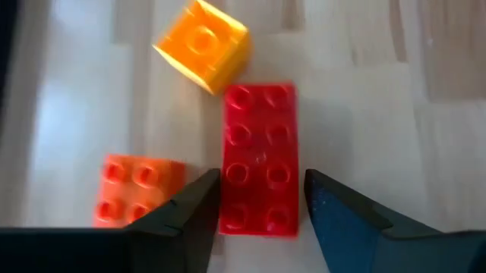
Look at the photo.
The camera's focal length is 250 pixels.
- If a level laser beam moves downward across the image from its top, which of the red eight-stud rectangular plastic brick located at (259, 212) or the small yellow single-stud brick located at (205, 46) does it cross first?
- The small yellow single-stud brick.
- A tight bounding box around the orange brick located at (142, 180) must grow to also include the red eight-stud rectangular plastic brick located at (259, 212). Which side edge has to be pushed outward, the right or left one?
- Right.
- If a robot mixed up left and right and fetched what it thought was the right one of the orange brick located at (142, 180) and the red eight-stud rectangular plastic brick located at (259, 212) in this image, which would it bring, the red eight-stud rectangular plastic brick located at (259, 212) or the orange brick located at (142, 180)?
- The orange brick.
